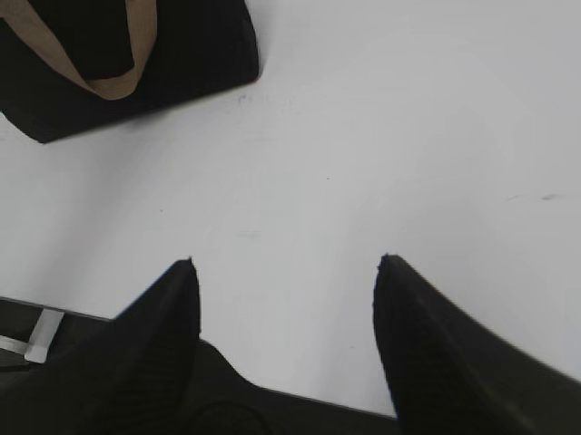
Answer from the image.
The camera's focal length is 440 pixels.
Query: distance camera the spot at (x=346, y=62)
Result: It's roughly 46.1 cm from the lens.
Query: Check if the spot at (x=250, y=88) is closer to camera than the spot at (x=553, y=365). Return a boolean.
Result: false
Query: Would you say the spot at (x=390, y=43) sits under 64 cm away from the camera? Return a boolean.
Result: true
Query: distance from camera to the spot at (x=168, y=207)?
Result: The depth is 40.0 cm.
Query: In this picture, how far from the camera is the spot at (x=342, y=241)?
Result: The spot at (x=342, y=241) sits about 36.3 cm away.
